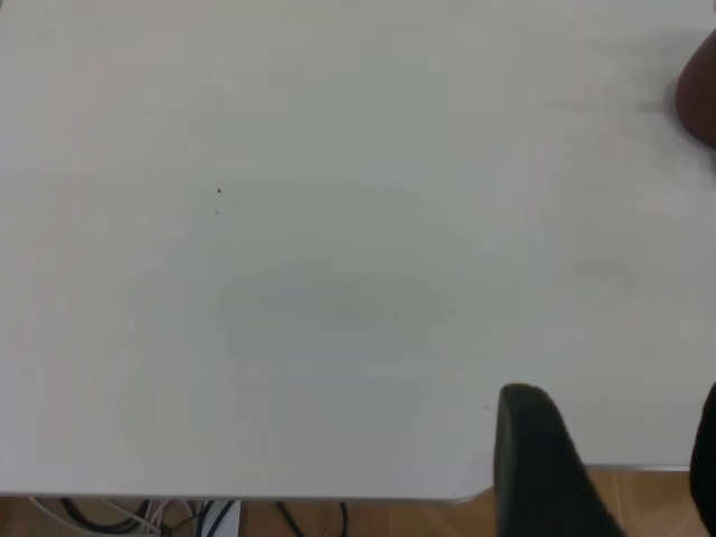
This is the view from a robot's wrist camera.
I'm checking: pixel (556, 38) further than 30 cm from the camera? Yes
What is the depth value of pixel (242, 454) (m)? 0.465 m
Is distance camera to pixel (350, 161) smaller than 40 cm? No
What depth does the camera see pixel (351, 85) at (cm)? 59.7 cm
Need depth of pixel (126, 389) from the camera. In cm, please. 48.1 cm
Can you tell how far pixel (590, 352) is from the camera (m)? 0.501 m
